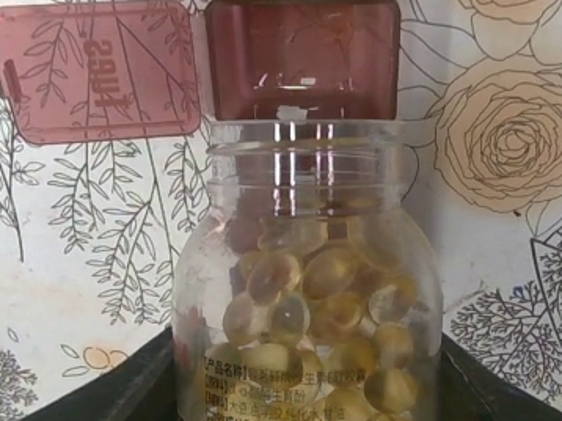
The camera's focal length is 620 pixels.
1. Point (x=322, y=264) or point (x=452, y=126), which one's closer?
Point (x=322, y=264).
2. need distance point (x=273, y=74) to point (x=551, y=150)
Approx. 7.1 cm.
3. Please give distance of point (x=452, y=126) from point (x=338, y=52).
Approx. 4.1 cm.
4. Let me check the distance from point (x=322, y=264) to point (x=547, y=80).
Approx. 7.7 cm.
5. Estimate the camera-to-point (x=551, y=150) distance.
Approx. 14.7 cm.
